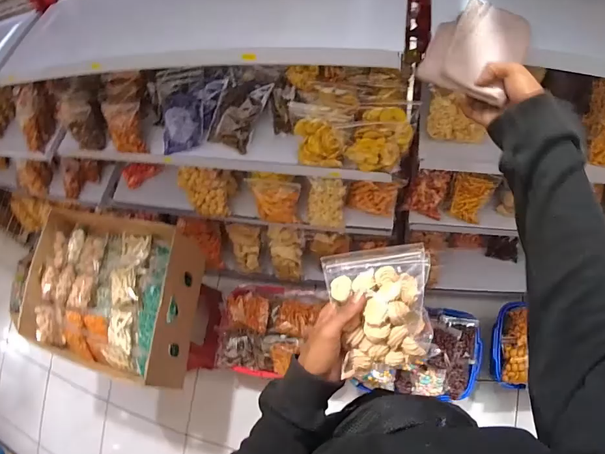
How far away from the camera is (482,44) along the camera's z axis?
0.434 meters

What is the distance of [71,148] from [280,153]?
2.006ft

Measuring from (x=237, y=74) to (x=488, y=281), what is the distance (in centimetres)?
116.2

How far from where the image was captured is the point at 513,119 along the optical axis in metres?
0.376

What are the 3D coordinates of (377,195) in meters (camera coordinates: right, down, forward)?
(0.190, -0.080, 1.001)

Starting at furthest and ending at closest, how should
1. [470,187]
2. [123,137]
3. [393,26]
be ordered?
[470,187]
[123,137]
[393,26]

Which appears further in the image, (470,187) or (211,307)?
(211,307)

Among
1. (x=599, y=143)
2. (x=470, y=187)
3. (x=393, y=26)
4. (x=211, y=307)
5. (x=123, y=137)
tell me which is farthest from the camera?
(x=211, y=307)

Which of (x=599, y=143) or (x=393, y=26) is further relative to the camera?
(x=599, y=143)

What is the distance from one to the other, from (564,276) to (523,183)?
11.1 centimetres

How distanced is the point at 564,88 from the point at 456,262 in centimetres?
79.4

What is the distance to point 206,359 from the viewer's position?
4.884 ft

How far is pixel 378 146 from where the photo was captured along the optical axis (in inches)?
27.08

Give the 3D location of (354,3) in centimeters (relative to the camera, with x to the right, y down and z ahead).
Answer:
(7.4, -35.6, 56.8)

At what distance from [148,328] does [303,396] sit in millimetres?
680

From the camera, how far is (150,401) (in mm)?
1508

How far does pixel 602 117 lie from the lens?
2.049 ft

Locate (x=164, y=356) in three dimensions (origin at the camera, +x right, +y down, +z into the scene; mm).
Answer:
(-350, 323, 923)

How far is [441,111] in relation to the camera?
71.9 centimetres

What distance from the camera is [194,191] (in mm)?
1058

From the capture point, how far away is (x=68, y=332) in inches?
40.69

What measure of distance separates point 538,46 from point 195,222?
1.205m
